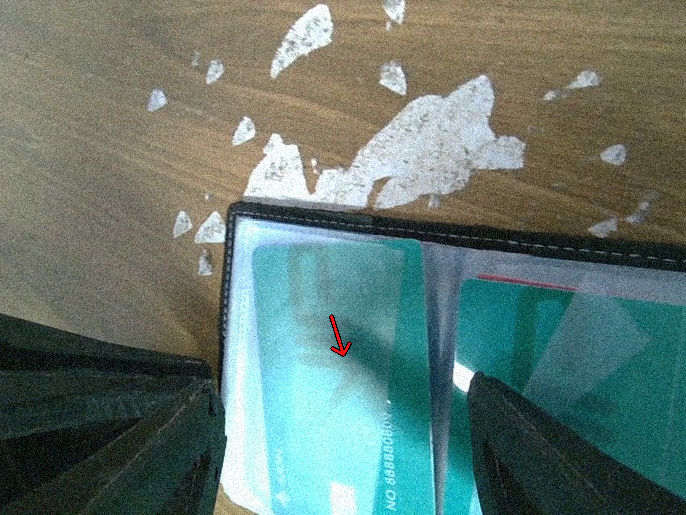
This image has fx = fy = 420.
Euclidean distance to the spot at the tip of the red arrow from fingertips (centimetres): 2
